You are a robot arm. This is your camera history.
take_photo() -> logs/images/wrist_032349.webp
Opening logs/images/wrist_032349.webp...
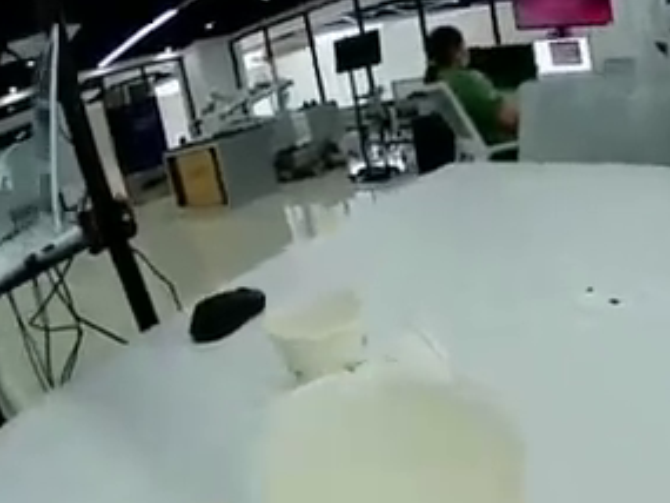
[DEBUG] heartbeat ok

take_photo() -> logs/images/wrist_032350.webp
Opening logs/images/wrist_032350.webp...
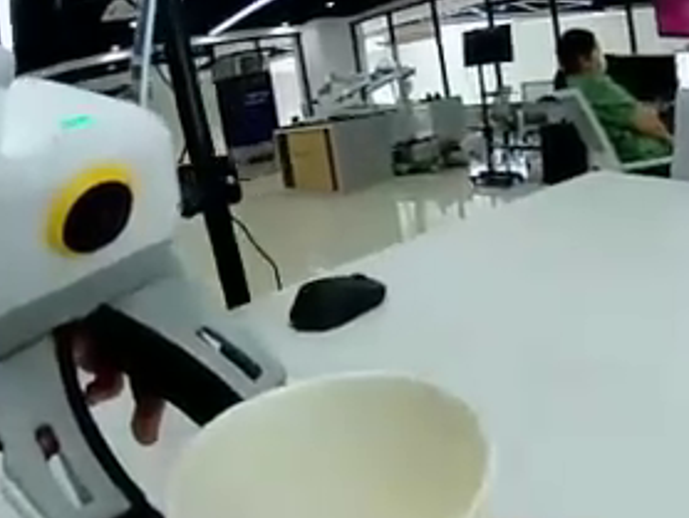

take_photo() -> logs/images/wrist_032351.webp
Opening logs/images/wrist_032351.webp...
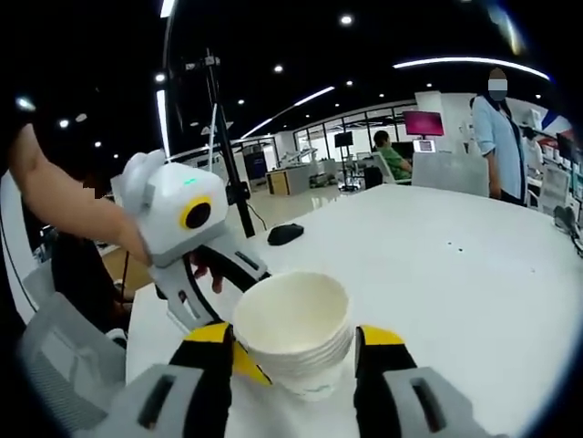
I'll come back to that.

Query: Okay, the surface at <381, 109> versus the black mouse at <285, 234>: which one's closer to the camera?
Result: black mouse at <285, 234>
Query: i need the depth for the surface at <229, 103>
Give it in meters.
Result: 3.482
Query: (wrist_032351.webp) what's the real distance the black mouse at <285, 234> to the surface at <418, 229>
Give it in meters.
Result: 0.343
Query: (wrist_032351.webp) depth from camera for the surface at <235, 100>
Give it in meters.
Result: 3.436
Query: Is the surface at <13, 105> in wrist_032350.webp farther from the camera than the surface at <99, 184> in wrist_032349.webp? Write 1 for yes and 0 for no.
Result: 0
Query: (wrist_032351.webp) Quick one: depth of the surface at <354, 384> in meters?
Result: 0.136
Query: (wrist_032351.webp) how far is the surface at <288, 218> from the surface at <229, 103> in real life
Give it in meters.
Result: 3.092
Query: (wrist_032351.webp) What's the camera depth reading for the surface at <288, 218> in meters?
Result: 3.146
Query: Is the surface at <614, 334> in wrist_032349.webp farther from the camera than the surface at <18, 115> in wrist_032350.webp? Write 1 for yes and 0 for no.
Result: 1
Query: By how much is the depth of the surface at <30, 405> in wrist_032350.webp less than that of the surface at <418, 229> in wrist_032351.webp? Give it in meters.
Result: 0.276
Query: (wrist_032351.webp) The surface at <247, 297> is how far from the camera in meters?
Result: 0.110
